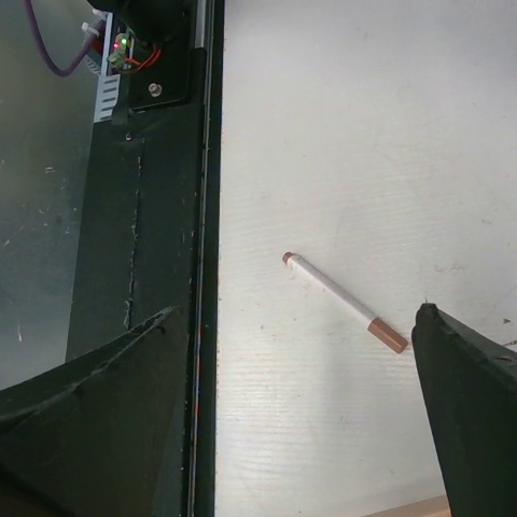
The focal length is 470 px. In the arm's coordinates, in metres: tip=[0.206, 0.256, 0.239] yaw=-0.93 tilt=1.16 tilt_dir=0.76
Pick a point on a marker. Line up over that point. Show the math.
Marker: pixel (377, 327)
Going straight down, the gripper lands at: (380, 358)
Offset right in the image ~ 0.000 m
Offset up in the image ~ 0.023 m
Image right, in the arm's axes = (cos(yaw), sin(yaw)) = (cos(-0.93), sin(-0.93)) = (0.598, -0.802)
Image up, in the arm's axes = (-sin(yaw), cos(yaw)) = (0.802, 0.598)
Move = offset right * image right + offset up * image up = 0.000 * (0.598, -0.802) + 0.023 * (0.802, 0.598) = (0.018, 0.014) m
Target = tip + move = (0.206, 0.256) + (0.018, 0.014) = (0.224, 0.270) m
Distance to move = sqrt(0.018**2 + 0.014**2) = 0.023 m
Lined up before moving (within 0.02 m)? 0.023 >= 0.02, so no
